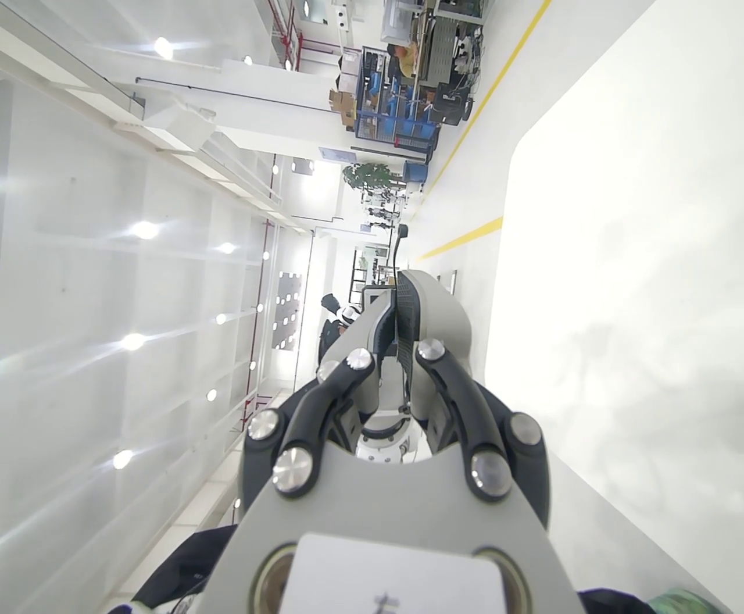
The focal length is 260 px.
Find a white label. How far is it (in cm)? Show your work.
Pixel: (337, 574)
Edge pixels: (290, 573), (500, 573)
Size in the image = 500 - 290 = 210 px
Real size ~ 3.5 cm
Distance = focal length * real size / size in the image = 260 * 3.5 / 210 = 4.3 cm
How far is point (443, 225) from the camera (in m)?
3.763
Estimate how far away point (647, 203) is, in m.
0.290
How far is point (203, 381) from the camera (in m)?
5.831
